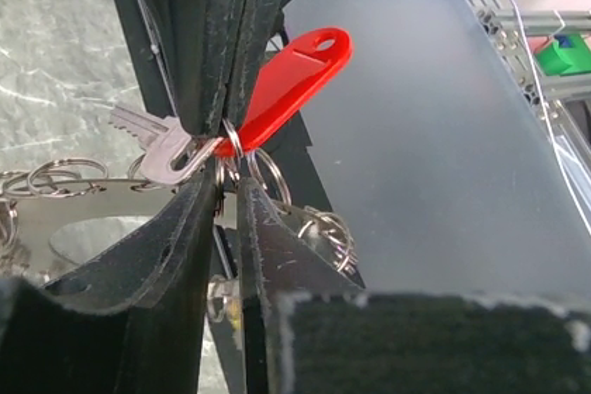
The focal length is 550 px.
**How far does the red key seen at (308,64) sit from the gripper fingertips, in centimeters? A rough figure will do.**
roughly 4 cm

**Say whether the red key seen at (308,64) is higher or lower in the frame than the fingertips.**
higher

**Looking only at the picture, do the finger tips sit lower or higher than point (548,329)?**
higher

